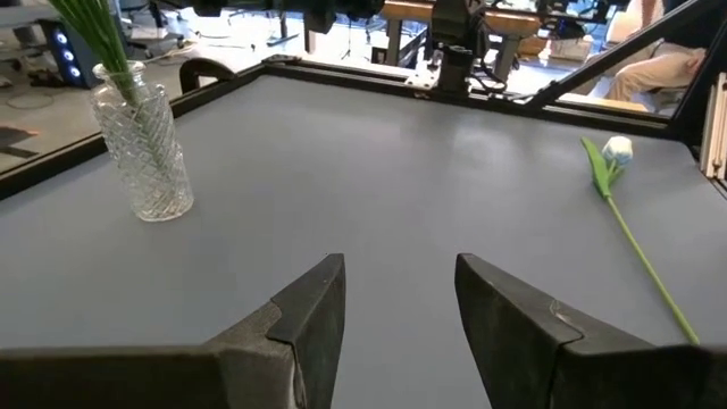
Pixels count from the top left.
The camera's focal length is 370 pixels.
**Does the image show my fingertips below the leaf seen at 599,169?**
Yes.

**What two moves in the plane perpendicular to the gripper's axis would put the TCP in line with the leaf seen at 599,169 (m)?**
Right by 0.277 m / down by 0.055 m.

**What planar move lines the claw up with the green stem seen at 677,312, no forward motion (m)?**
Right by 0.235 m / down by 0.121 m.

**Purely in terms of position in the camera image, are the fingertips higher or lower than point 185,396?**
Higher.

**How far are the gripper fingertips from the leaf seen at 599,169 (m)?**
0.447 m.

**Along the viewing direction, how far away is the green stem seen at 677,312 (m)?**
0.288 m.

